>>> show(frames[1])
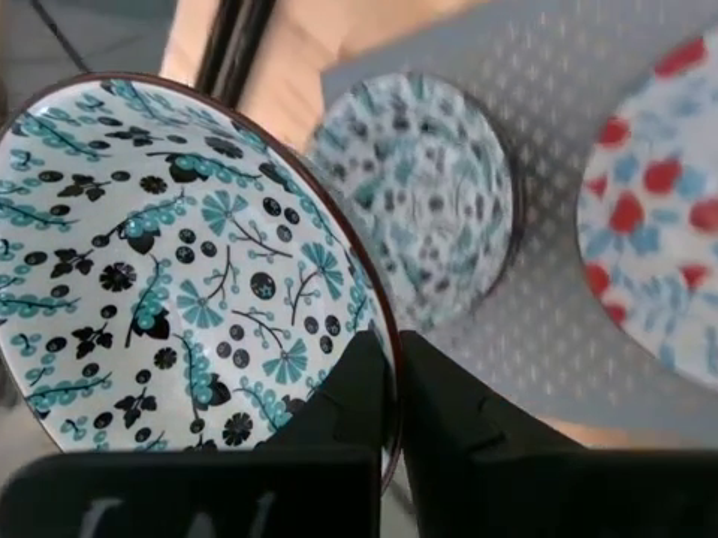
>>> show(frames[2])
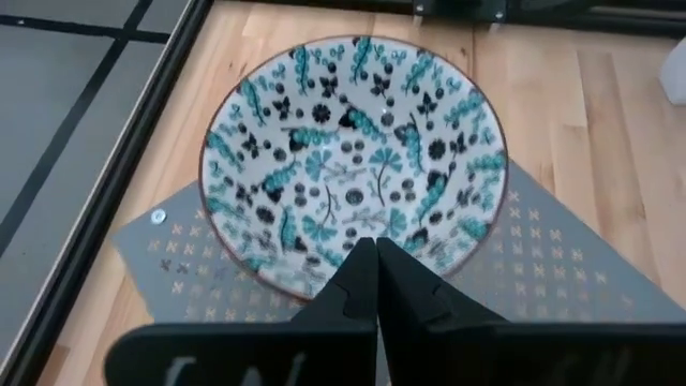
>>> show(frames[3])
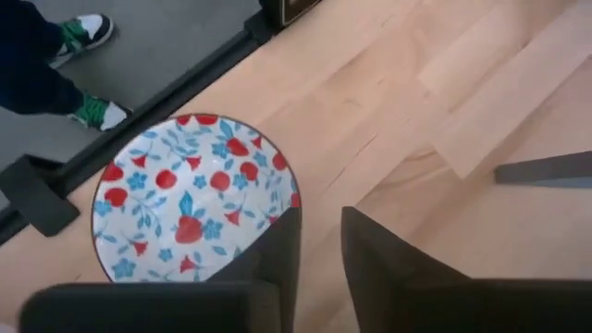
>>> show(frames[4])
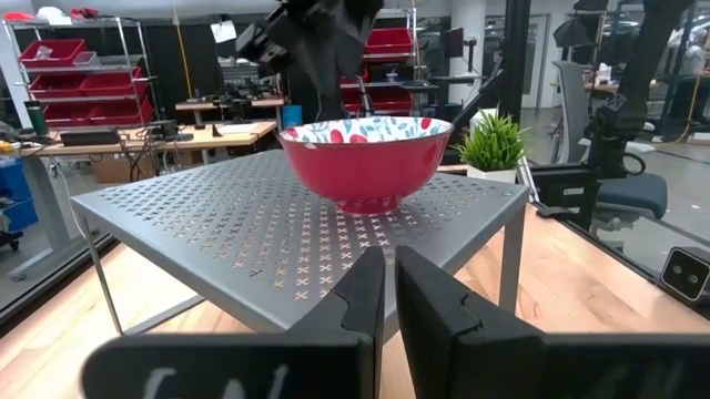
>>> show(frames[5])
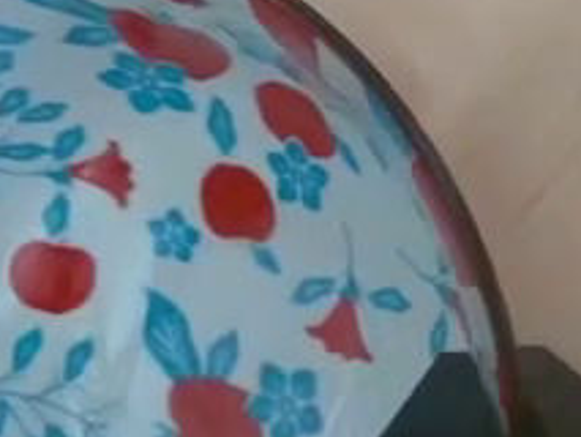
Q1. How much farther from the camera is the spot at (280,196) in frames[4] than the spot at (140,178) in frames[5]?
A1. 0.137 m

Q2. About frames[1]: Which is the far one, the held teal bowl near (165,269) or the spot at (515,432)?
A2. The held teal bowl near (165,269)

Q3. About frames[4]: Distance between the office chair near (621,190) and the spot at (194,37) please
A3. 4.847 m

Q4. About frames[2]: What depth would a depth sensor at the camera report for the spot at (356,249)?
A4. 0.095 m

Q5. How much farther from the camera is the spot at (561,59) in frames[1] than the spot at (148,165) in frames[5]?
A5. 0.091 m

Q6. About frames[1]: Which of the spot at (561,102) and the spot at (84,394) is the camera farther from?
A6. The spot at (561,102)

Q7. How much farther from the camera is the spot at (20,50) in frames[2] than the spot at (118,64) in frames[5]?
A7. 1.585 m

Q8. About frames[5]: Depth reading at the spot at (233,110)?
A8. 0.137 m

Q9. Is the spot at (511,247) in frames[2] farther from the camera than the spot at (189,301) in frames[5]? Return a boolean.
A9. True

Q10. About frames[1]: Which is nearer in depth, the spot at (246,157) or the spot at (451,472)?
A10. The spot at (451,472)

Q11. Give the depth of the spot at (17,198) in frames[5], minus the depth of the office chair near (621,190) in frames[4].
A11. -0.835 m

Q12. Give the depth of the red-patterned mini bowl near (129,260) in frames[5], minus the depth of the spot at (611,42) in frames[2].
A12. -0.314 m

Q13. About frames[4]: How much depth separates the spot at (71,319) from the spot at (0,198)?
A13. 2.308 m

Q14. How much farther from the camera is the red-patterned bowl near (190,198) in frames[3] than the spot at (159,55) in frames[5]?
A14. 0.075 m

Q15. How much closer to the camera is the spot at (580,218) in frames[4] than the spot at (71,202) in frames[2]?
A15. 0.539 m

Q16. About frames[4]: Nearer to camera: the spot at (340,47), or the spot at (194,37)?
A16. The spot at (340,47)

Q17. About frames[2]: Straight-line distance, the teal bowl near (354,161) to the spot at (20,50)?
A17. 2.355 m

